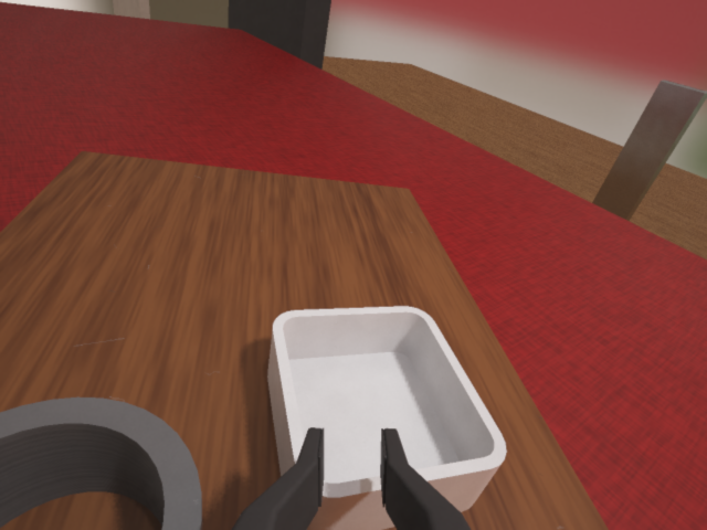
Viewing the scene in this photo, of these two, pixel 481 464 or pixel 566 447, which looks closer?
pixel 481 464

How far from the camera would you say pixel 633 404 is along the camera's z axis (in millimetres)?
285

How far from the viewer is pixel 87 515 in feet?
0.561

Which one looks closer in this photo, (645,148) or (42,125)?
(42,125)

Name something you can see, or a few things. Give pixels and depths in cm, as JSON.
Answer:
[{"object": "tray", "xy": [370, 393], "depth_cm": 24.5}]

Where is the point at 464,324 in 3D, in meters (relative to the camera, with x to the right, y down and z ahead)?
(0.084, 0.045, 0.319)

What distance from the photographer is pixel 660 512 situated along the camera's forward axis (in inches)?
8.77

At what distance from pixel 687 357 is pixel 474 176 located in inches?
13.61

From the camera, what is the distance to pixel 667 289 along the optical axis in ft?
1.415

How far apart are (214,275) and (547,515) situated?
0.822ft

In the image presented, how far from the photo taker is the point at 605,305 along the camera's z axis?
0.384m

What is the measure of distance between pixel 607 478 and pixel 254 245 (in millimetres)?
286

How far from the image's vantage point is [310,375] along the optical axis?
24.7 cm

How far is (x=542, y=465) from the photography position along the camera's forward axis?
231mm

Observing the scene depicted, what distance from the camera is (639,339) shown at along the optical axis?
0.349m

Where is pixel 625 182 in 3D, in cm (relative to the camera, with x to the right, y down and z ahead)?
(80.0, -24.2, 124.0)

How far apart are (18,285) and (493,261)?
377 millimetres

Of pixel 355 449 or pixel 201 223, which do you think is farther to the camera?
pixel 201 223
